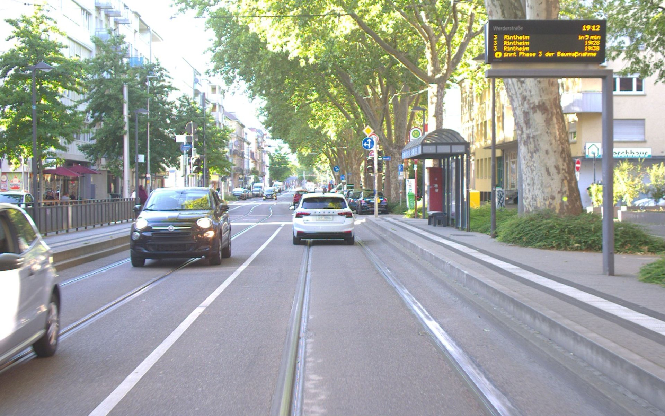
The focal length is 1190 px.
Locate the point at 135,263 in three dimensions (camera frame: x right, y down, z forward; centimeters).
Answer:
(-401, 123, 2437)

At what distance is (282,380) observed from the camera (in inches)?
380

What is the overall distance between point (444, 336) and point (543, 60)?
17.9 ft

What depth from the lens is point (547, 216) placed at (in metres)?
25.1

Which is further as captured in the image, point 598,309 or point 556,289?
point 556,289

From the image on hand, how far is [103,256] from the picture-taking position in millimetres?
25464

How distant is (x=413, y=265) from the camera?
915 inches

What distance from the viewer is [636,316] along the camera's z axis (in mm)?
11233

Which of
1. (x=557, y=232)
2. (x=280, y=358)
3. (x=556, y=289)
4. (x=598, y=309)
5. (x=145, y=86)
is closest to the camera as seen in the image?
(x=280, y=358)

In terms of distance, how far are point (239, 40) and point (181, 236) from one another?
47897mm

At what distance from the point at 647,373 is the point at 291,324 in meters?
6.25

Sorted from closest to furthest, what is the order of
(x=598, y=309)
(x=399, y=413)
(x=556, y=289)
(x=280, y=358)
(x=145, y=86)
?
(x=399, y=413), (x=280, y=358), (x=598, y=309), (x=556, y=289), (x=145, y=86)

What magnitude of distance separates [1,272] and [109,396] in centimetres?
131

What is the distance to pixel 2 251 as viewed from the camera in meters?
9.29

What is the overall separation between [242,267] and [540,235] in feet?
20.9

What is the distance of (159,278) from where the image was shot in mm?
20530

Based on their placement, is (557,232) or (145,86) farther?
(145,86)

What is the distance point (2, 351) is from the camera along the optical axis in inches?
345

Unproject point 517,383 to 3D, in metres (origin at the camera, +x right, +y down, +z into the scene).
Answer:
(1.46, 1.39, 9.25)

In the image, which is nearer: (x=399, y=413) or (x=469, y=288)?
(x=399, y=413)

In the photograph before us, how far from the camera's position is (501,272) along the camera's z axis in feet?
55.3

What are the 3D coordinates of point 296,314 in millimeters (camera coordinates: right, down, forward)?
(-419, 1344, 14540)

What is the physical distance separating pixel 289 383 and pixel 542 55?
8.35m
